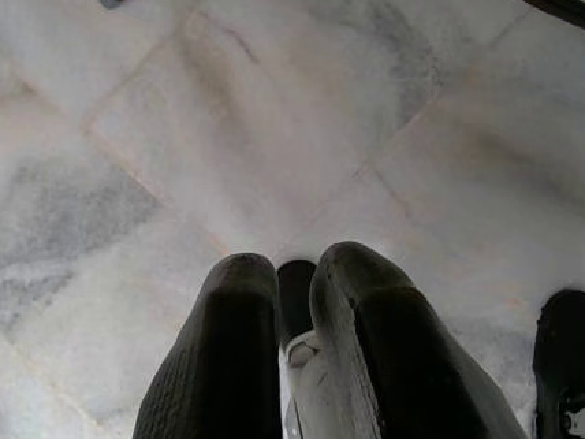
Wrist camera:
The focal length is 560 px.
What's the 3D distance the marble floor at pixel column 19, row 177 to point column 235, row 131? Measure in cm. 27.0 cm
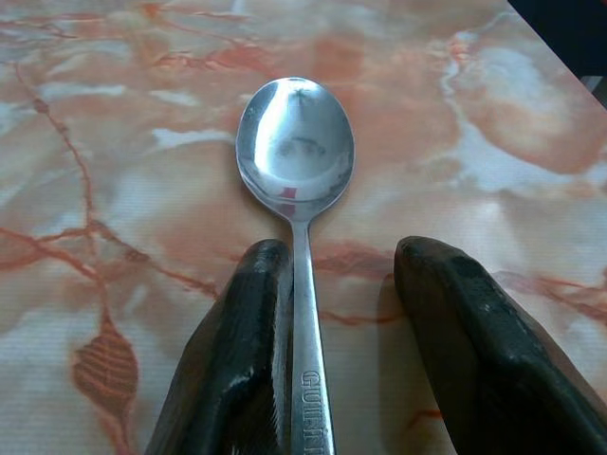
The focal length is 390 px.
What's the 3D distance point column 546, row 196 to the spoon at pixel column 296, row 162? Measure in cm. 8.6 cm
